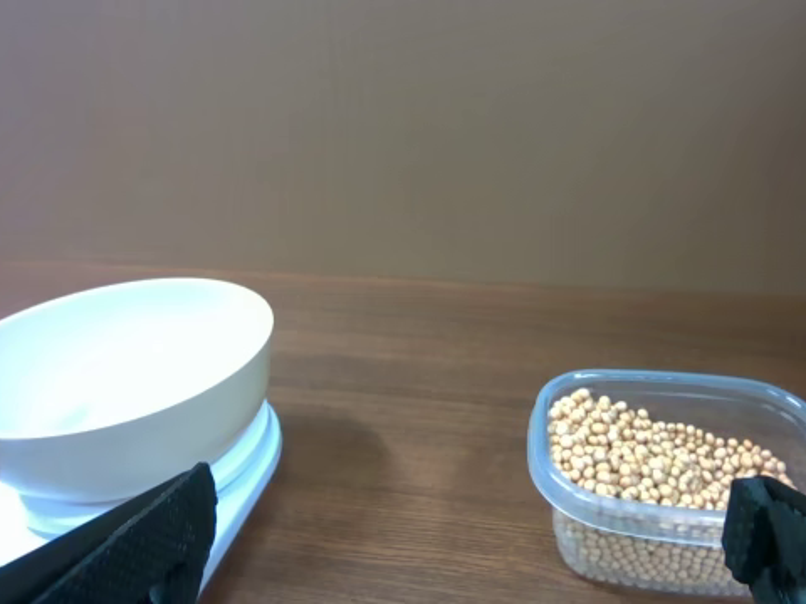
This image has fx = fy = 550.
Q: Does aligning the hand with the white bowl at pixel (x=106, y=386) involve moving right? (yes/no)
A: No.
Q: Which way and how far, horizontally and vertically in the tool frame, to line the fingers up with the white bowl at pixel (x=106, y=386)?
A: It's 9.7 inches to the left and 5.0 inches down.
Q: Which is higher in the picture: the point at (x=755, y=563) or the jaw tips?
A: In the picture, the jaw tips appear higher than the point at (x=755, y=563).
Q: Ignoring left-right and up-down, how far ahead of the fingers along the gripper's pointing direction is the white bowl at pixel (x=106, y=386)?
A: Estimated 8.9 inches.
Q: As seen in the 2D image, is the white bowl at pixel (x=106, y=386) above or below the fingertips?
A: In the 2D image, the white bowl at pixel (x=106, y=386) is above the fingertips.
